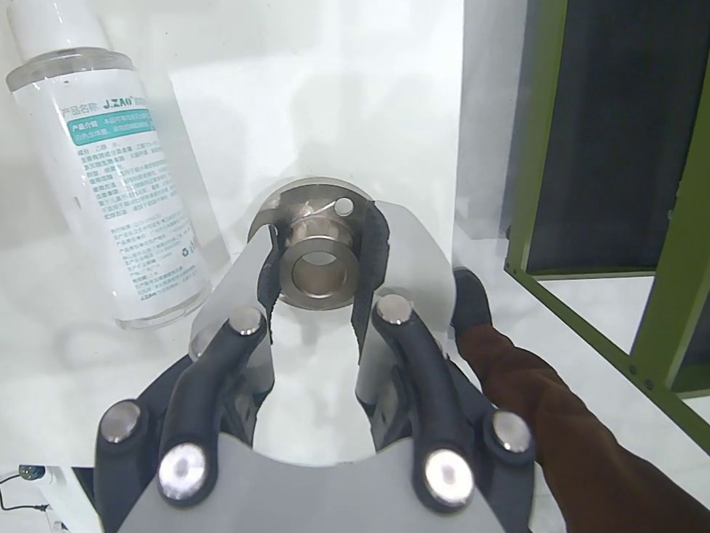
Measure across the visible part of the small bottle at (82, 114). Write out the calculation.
Real size ≈ 3.9 cm
Edge pixels: (28, 134), (144, 93)
Apparent size = √((144 − 28)² + (134 − 93)²) = 123 px
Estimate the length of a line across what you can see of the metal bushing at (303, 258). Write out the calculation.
Real size ≈ 4.8 cm
Edge pixels: (297, 307), (313, 178)
Apparent size = √((313 − 297)² + (307 − 178)²) = 130 px
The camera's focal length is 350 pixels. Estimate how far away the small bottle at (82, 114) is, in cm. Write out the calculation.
Depth = focal length × real size ÷ apparent size = 350 × 3.9 ÷ 123 = 11.1 cm
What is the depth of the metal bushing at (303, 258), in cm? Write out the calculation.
Depth = focal length × real size ÷ apparent size = 350 × 4.8 ÷ 130 = 12.9 cm
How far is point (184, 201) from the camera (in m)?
0.15
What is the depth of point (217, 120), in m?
0.14
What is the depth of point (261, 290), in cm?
10.3
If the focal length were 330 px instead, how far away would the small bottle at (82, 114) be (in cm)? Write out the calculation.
Depth = focal length × real size ÷ apparent size = 330 × 3.9 ÷ 123 = 10.5 cm
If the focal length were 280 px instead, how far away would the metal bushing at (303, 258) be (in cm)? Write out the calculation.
Depth = focal length × real size ÷ apparent size = 280 × 4.8 ÷ 130 = 10.3 cm
